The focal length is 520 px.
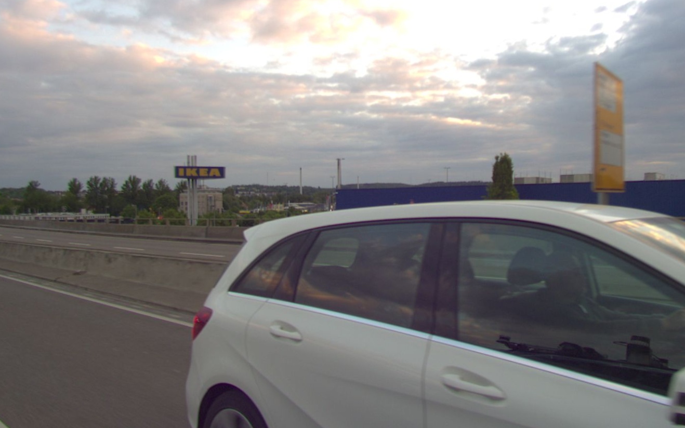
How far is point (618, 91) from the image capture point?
15.7 meters

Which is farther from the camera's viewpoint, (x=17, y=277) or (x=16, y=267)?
(x=16, y=267)

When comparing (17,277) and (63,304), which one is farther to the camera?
(17,277)

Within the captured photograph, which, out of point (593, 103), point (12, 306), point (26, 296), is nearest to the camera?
point (12, 306)

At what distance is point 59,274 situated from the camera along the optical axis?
1369 cm

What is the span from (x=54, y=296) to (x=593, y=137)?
13.5 meters

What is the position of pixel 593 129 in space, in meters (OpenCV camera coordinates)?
(6.92, -2.26, 13.85)

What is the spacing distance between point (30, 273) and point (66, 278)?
101 inches

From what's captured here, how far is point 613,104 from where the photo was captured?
50.0ft

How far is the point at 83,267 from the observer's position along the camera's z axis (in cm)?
1351

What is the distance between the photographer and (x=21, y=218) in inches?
2157

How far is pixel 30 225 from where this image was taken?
5224 cm

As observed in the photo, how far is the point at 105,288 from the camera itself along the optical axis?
11.1 meters

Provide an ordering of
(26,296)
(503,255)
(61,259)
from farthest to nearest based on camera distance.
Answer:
(61,259), (26,296), (503,255)

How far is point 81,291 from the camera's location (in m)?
11.3

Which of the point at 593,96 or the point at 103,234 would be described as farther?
the point at 103,234

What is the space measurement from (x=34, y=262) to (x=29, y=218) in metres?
42.5

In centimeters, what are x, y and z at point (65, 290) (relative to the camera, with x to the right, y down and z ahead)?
(-597, 161, 1161)

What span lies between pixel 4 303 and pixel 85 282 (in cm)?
223

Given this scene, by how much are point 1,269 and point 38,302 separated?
7890 millimetres

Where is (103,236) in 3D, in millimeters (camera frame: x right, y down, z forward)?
(-16039, 1473, 35990)

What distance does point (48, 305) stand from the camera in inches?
373

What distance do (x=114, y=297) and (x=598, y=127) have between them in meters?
12.8
